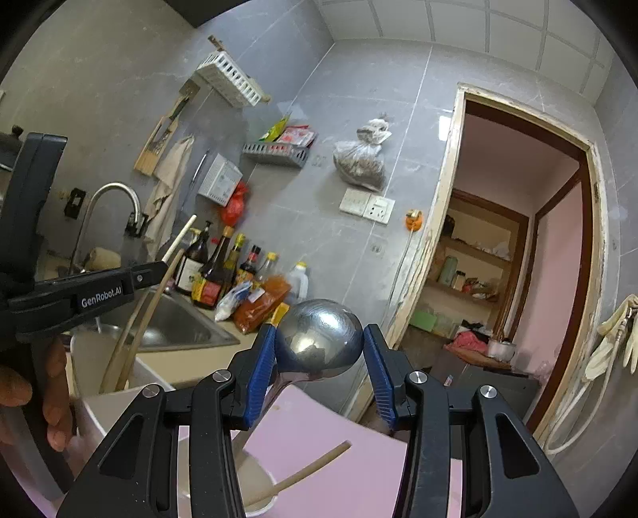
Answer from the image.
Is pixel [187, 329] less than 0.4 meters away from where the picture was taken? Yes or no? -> No
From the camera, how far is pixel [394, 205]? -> ~0.747 meters
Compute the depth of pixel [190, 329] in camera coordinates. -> ~0.609 meters
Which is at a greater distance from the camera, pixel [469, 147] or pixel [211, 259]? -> Pixel [469, 147]
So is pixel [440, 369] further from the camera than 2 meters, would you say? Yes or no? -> No
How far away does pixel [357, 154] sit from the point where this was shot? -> ~0.724 meters
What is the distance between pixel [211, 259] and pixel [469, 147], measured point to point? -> ~2.011 meters
